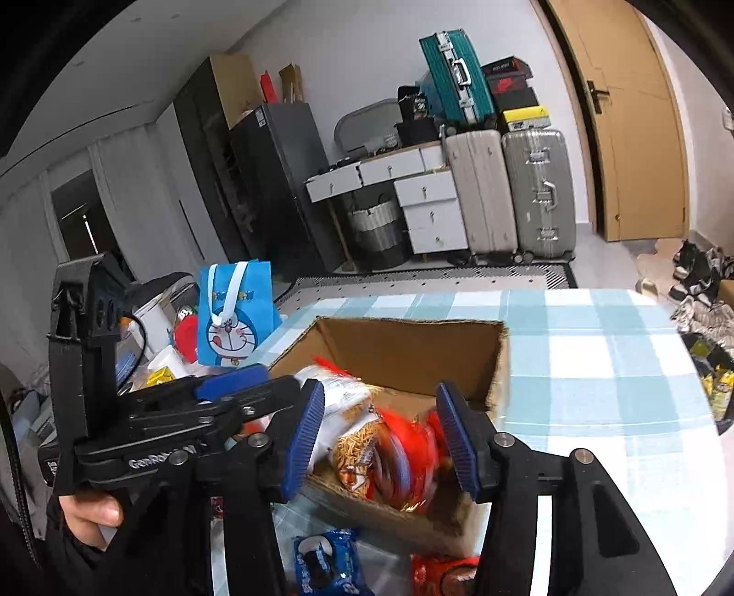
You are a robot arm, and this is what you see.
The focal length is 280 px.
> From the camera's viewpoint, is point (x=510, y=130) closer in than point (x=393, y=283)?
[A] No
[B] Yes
[B]
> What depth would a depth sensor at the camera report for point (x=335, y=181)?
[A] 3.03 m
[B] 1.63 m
[B]
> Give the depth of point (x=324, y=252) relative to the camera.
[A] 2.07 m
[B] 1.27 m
[A]
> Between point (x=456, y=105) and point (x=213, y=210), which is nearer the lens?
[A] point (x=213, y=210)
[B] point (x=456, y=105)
[B]
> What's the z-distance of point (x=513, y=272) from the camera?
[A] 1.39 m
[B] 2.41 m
[A]
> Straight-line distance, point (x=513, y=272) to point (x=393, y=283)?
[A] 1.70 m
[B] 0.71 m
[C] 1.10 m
[B]
